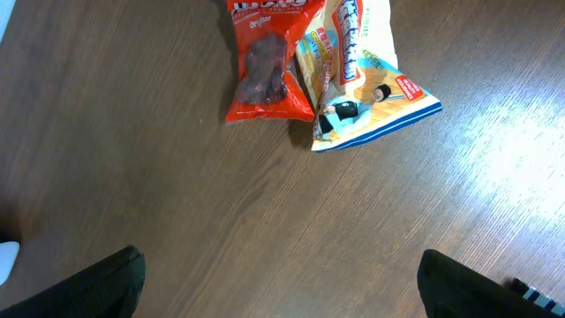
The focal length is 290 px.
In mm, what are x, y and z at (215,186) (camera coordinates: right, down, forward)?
(-85, 38, 379)

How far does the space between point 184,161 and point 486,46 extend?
390 mm

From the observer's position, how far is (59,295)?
6.2cm

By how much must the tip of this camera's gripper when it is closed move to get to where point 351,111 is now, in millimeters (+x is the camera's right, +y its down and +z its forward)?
(74, -82, 199)

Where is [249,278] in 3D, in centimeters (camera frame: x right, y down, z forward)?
(-4.2, 16.3, 38.7)

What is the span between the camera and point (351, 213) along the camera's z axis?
14.19 inches

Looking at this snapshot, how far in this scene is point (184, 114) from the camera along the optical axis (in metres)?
0.375

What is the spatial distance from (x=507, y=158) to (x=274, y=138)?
27.6cm

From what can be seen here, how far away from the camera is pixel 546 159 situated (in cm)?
32.7

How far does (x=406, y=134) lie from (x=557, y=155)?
0.169m

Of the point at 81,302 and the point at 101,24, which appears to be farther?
the point at 101,24

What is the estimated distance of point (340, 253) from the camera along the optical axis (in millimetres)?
368

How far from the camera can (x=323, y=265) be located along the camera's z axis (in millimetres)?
372

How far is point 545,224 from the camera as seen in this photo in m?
0.335

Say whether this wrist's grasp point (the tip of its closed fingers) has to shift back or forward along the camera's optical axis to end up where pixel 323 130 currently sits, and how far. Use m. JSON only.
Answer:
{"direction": "forward", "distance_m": 0.210}

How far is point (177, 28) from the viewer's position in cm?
36.5

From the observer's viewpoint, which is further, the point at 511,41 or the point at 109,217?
the point at 109,217

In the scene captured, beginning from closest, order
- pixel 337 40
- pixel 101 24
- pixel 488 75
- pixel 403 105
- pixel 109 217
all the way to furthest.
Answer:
pixel 403 105 < pixel 337 40 < pixel 488 75 < pixel 101 24 < pixel 109 217

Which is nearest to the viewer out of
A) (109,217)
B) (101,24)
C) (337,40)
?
(337,40)

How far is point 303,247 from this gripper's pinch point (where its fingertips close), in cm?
29.2

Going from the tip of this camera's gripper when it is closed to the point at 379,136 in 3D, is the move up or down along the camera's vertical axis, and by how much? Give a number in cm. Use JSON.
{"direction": "up", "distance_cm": 5.8}

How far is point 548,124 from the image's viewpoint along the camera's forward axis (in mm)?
323

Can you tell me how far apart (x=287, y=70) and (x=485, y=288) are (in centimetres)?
26.0

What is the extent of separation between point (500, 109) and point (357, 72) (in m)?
0.181

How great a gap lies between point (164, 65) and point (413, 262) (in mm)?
406

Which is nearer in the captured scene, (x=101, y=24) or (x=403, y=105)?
(x=403, y=105)

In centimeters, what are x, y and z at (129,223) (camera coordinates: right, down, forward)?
(-21.3, 9.2, 40.2)
